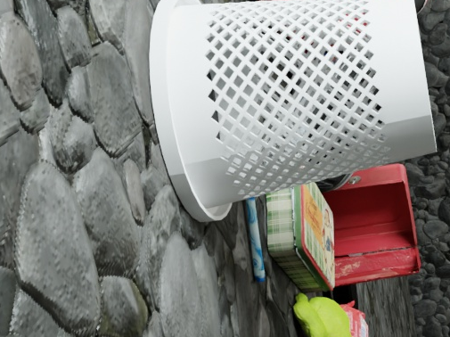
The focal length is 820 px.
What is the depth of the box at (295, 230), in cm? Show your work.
Edge pixels: (302, 184), (304, 293)
Real span ~ 13.3 cm
Span in pixels = sqrt((304 - 302)**2 + (293 - 184)**2) = 109 px
Distance = focal length * real span / span in pixels = 820 * 13.3 / 109 = 100.1 cm
